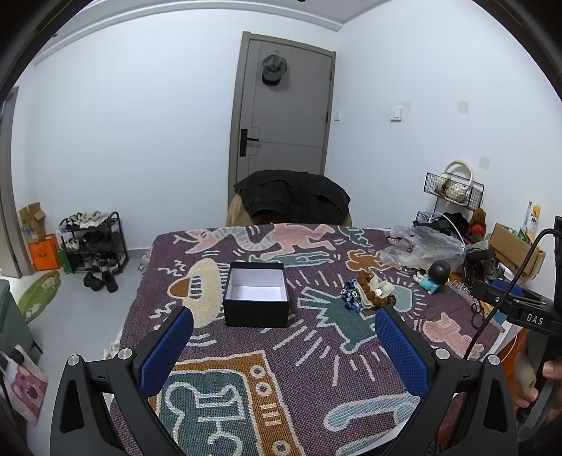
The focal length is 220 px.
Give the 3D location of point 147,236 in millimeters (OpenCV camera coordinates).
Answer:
(-1232, -71, 1691)

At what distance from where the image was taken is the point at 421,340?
74 millimetres

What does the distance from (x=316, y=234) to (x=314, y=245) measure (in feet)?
0.166

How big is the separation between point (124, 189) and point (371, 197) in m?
1.957

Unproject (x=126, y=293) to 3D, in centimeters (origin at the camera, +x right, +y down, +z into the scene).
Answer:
(-119.5, 37.5, 130.5)

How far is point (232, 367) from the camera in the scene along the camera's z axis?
26.3cm

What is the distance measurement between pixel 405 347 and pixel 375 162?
1477mm

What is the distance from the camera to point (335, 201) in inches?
34.38

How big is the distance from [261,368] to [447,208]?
105.9 cm

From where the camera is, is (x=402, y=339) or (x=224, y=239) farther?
(x=224, y=239)

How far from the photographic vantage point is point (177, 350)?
0.279 feet

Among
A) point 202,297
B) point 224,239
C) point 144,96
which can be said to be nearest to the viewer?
point 202,297

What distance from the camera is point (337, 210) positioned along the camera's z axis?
0.863 m

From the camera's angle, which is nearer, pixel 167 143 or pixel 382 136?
pixel 382 136

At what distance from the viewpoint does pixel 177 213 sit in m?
1.711

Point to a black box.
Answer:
(255, 296)

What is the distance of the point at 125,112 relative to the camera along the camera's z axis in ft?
3.766

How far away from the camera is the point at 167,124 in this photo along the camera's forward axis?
1.348 meters
